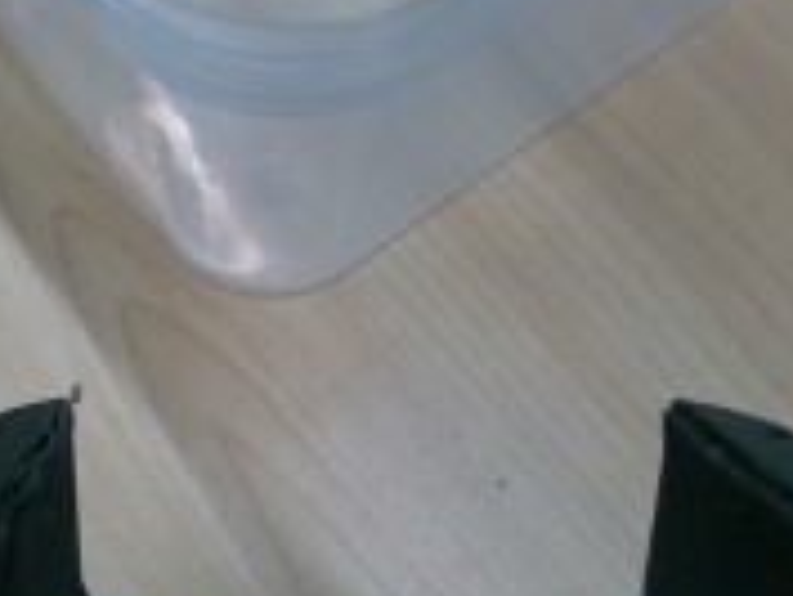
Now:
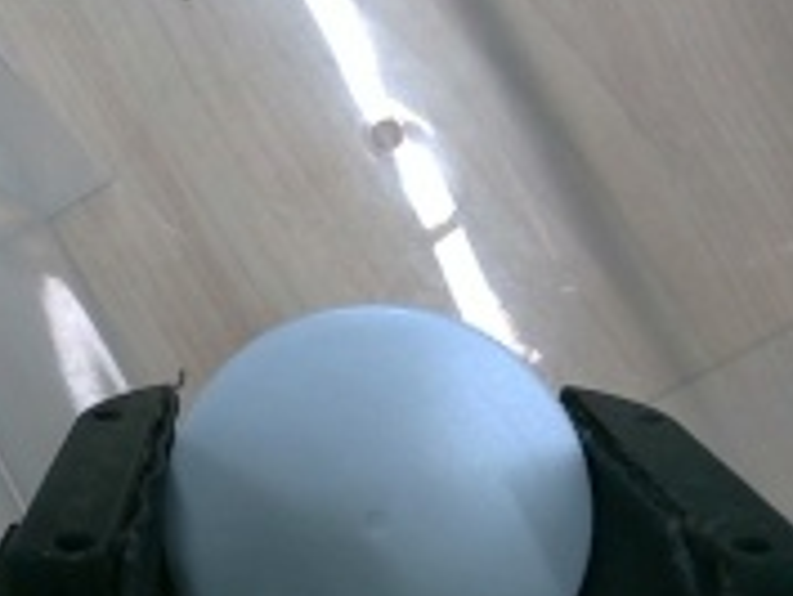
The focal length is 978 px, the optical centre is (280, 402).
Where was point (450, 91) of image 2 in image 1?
out of view
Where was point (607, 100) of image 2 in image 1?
out of view
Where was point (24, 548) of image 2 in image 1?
on the gripper
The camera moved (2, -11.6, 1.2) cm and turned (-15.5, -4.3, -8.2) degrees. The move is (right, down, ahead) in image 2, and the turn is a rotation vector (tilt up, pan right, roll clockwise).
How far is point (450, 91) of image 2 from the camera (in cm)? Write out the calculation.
Match in image 1: out of view, so can't triangulate
Estimated depth: about 19.4 cm
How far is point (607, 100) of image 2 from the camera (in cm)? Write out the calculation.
Match in image 1: out of view, so can't triangulate
Estimated depth: about 19.3 cm
